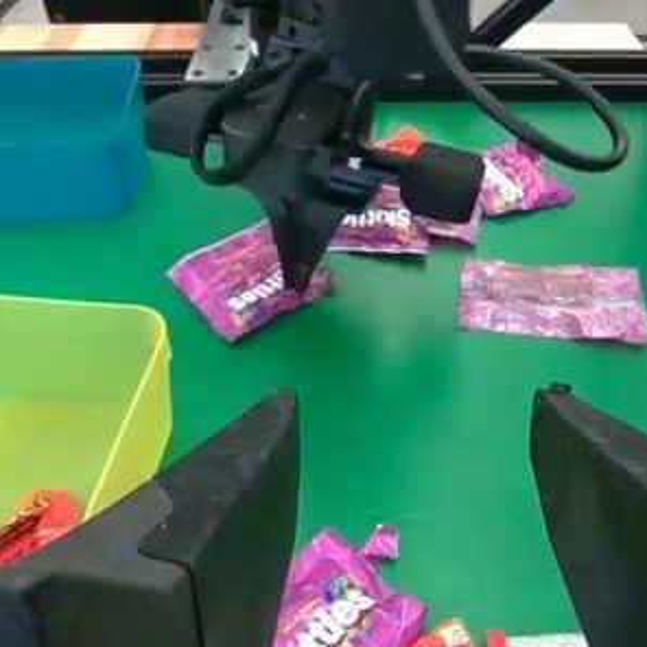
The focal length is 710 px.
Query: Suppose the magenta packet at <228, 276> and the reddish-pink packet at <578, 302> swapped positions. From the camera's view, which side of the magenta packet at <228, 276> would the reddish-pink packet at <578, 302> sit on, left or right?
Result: left
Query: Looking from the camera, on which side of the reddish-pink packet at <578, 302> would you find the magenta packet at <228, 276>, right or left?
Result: left
